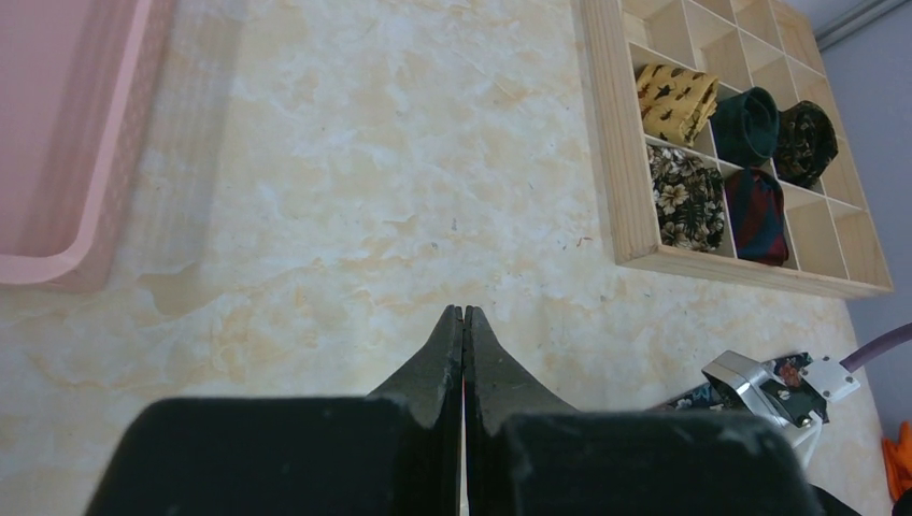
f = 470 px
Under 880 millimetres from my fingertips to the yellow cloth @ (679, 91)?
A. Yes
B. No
A
